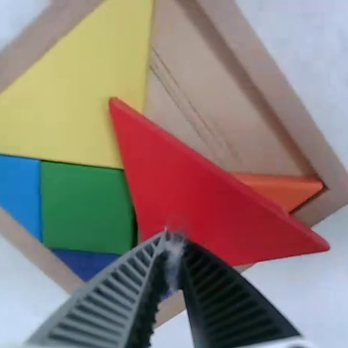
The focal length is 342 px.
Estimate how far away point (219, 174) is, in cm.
12.4
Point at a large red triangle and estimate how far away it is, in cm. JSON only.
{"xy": [198, 201], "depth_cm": 12.7}
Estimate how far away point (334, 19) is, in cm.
12.1
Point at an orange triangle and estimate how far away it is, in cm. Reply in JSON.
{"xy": [286, 190], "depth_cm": 13.1}
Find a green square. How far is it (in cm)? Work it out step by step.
Pixel: (84, 205)
Endpoints: (42, 207), (131, 207)
Size in pixels = 131 - 42 = 89 px
Real size ≈ 3.5 cm
Distance from the camera = focal length * real size / size in pixels = 342 * 3.5 / 89 = 13.4 cm
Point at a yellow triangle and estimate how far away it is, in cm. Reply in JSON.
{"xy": [69, 91], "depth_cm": 12.0}
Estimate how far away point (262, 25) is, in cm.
12.1
